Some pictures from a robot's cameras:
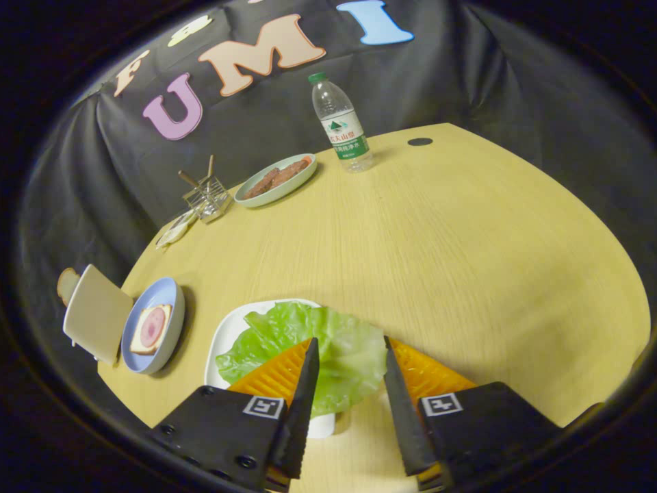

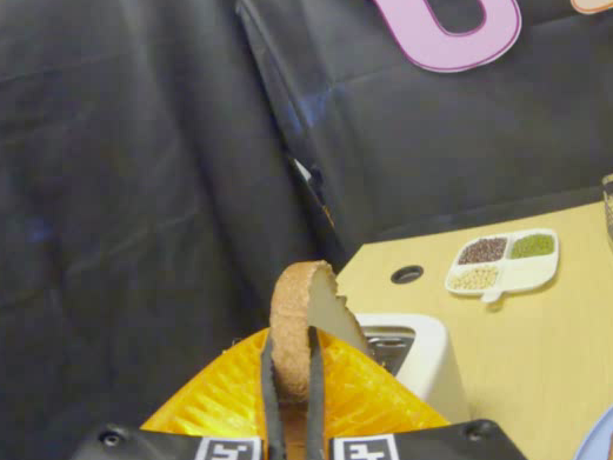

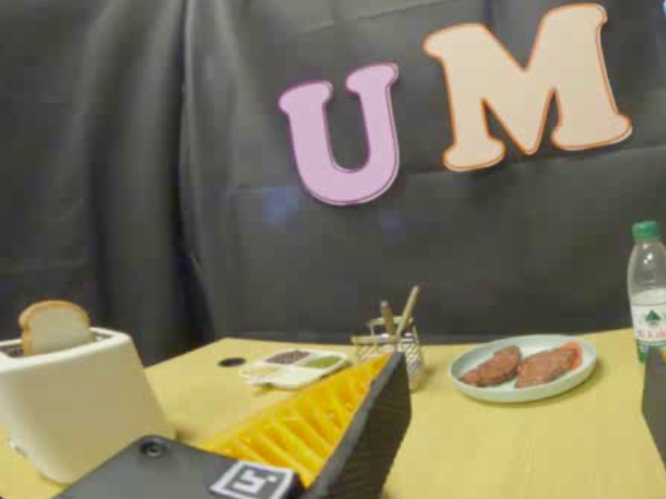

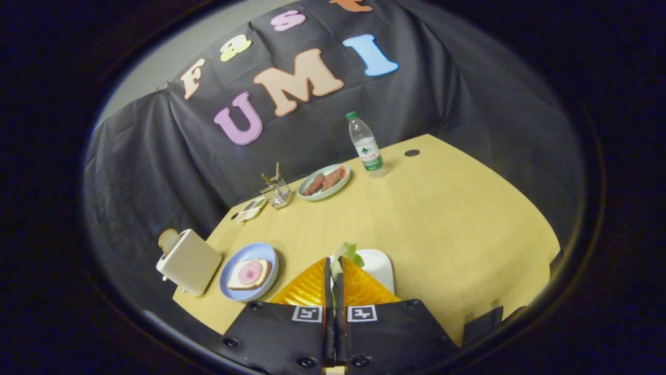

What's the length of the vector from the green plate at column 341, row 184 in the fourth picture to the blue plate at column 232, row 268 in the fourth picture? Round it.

Just about 46 centimetres.

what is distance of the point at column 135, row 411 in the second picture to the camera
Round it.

I'd estimate 61 centimetres.

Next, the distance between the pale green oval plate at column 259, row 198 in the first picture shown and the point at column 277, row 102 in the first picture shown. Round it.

approx 48 centimetres

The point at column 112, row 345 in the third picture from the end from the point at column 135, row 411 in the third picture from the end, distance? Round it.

Around 16 centimetres.

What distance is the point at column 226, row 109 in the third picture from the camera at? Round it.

128 centimetres or so.

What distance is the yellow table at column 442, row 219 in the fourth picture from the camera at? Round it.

That's 29 centimetres.

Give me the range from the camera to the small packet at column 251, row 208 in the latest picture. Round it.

Depth: 73 centimetres.

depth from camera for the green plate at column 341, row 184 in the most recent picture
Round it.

Somewhere near 56 centimetres.

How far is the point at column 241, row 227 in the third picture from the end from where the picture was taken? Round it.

The camera is 82 centimetres from the point at column 241, row 227 in the third picture from the end.

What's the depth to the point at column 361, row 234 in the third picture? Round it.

110 centimetres, roughly.

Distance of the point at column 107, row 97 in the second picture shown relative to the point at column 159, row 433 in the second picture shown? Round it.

roughly 74 centimetres

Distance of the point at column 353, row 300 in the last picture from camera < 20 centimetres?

yes

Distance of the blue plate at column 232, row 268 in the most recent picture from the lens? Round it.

Close to 38 centimetres.

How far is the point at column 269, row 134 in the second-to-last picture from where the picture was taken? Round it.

That's 121 centimetres.

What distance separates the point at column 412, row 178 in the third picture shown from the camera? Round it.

The depth is 102 centimetres.

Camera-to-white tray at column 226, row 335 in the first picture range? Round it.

I'd estimate 21 centimetres.

